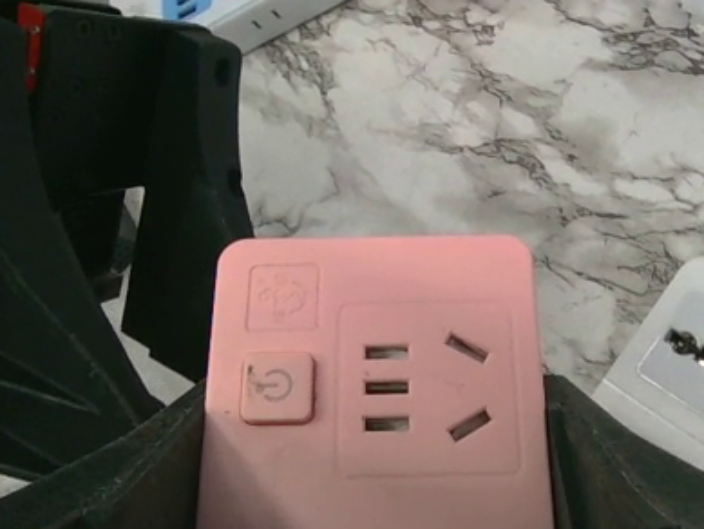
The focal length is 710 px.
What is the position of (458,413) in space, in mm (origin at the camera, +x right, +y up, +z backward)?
(18, -25, -117)

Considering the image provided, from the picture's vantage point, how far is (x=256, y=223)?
1.248ft

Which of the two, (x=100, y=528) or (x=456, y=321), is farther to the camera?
(x=456, y=321)

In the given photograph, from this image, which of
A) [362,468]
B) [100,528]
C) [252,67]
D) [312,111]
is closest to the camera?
[100,528]

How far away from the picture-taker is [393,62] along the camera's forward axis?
36.8cm

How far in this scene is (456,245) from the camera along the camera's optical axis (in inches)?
5.01

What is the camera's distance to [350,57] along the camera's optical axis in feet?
1.260

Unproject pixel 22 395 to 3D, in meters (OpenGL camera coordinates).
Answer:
(-0.076, -0.031, -0.170)

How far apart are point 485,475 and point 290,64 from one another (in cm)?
33.0

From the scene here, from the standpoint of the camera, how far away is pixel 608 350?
26.6 centimetres

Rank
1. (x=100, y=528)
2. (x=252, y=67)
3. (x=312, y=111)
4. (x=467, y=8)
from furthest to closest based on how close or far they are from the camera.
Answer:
(x=252, y=67), (x=312, y=111), (x=467, y=8), (x=100, y=528)

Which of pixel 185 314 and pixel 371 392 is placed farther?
pixel 185 314

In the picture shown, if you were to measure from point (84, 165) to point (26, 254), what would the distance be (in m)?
0.052

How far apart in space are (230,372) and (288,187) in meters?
0.259

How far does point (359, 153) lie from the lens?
36.0 cm

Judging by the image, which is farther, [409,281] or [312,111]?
[312,111]

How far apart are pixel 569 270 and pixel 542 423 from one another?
180 millimetres

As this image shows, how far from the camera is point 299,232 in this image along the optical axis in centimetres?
36.3

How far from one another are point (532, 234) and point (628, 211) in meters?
0.041

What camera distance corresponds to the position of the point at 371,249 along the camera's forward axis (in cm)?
12.8

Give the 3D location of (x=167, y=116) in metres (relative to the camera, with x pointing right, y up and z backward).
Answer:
(-0.053, 0.042, -0.213)

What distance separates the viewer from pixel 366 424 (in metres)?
0.120

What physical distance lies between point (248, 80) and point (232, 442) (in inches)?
12.98
